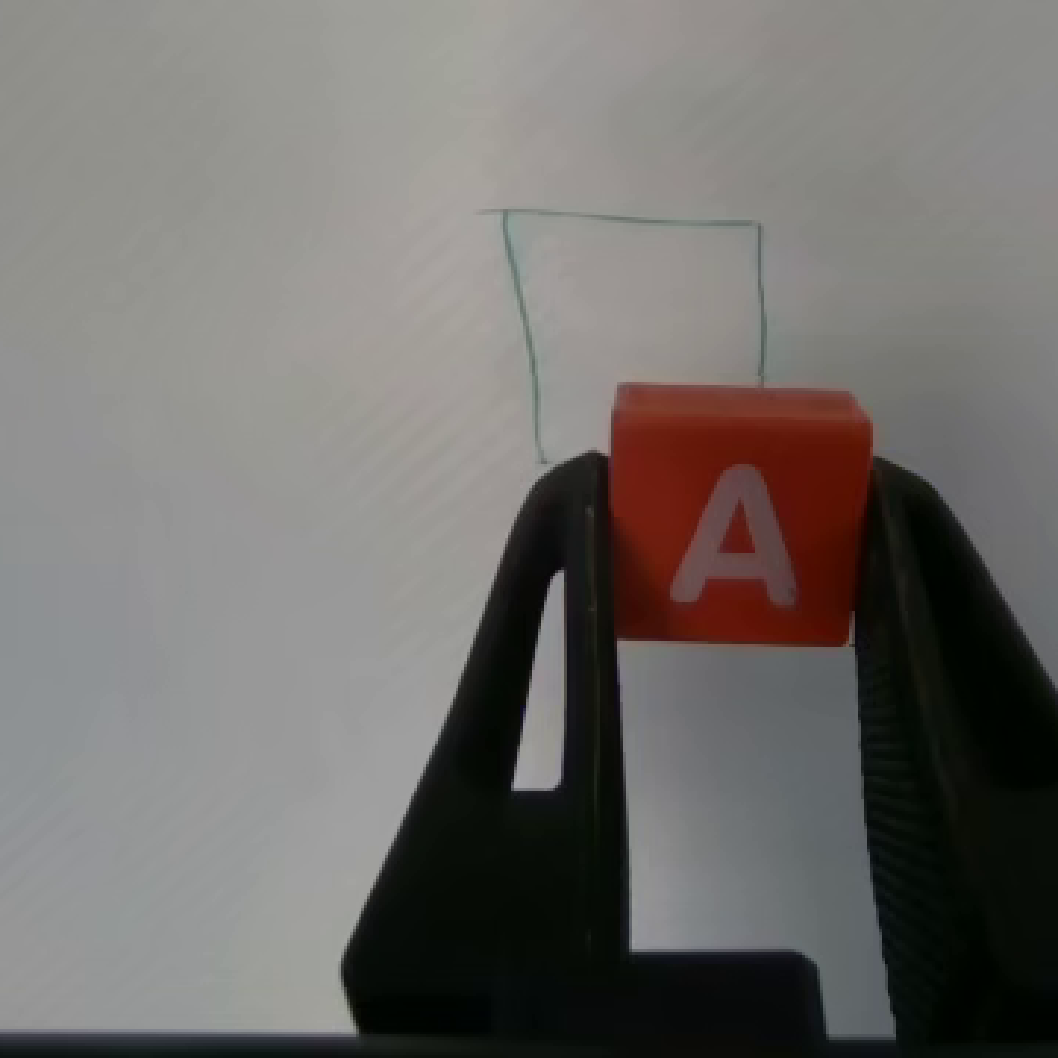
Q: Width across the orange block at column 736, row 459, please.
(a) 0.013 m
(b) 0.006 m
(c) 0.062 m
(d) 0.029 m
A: (d) 0.029 m
